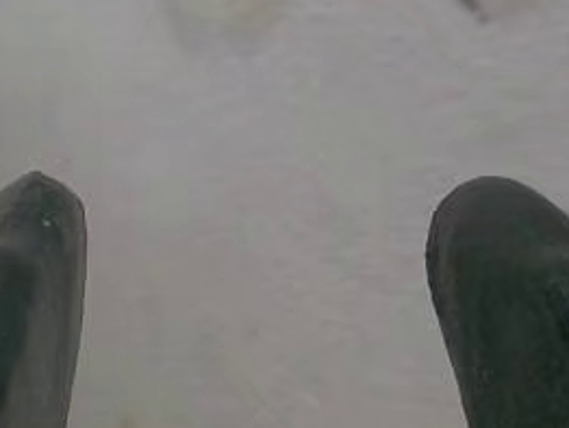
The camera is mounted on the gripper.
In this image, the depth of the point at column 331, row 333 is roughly 262 mm.
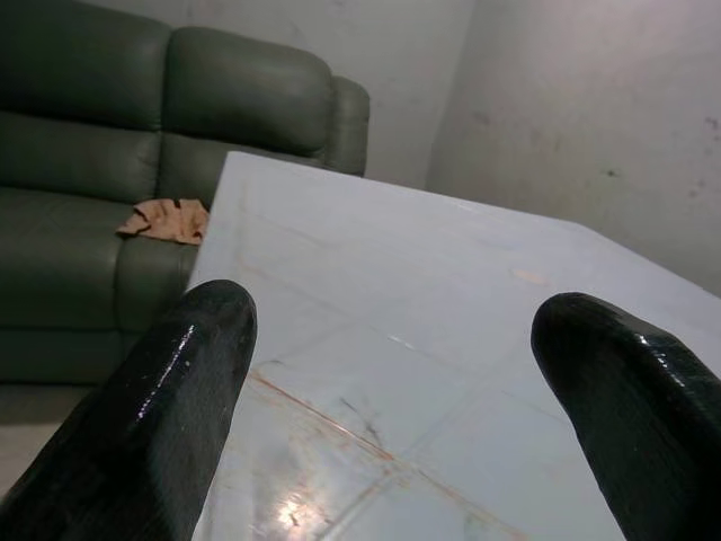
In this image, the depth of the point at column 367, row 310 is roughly 378 mm.
